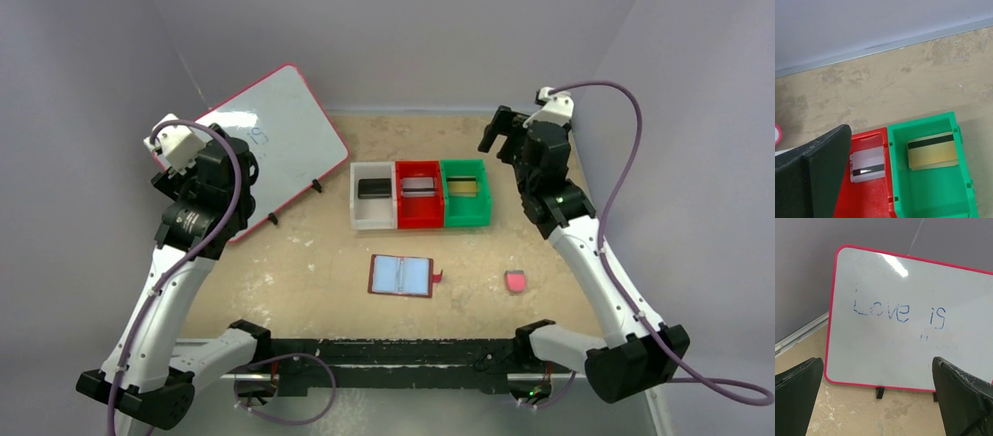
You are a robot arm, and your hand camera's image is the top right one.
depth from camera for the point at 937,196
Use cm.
42.8cm
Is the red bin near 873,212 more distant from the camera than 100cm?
No
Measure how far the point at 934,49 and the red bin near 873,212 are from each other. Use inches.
14.8in
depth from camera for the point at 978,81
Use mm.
493mm
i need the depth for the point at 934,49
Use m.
0.567m
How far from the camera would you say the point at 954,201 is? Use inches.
16.3in
